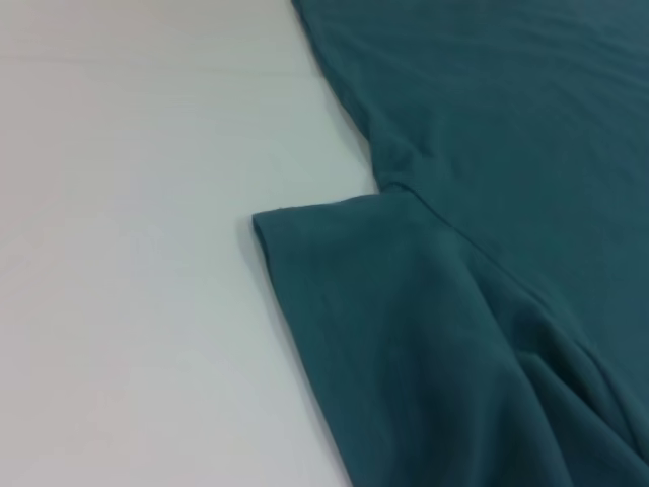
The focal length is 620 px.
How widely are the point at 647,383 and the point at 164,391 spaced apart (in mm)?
201

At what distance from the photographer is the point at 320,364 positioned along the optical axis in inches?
9.44

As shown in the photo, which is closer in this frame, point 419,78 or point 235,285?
point 235,285

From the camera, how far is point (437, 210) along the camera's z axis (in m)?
0.310

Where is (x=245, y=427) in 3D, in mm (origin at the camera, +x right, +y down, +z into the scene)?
(-25, 63, 215)

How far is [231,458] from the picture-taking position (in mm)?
206

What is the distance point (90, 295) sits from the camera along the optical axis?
237mm

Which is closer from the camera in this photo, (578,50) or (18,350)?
(18,350)

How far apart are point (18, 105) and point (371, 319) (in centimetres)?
20.1

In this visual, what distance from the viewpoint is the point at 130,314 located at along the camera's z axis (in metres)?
0.235

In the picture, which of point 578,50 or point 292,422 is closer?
point 292,422

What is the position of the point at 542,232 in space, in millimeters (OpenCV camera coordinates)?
(117, -7, 323)

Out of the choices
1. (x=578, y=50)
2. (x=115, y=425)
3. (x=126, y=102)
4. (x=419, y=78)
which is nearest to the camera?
(x=115, y=425)

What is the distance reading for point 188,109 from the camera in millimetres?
333

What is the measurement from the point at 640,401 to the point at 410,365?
0.098m

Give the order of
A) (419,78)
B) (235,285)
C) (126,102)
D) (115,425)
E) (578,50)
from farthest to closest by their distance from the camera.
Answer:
(578,50)
(419,78)
(126,102)
(235,285)
(115,425)

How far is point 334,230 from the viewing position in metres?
0.289

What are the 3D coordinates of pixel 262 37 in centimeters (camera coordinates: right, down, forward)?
(-3.6, -13.8, 40.8)

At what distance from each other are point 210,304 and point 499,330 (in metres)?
0.121

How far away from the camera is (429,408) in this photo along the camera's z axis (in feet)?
0.765

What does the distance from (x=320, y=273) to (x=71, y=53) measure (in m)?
0.197

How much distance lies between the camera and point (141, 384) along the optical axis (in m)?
0.217

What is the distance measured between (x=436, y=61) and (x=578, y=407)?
0.907 ft
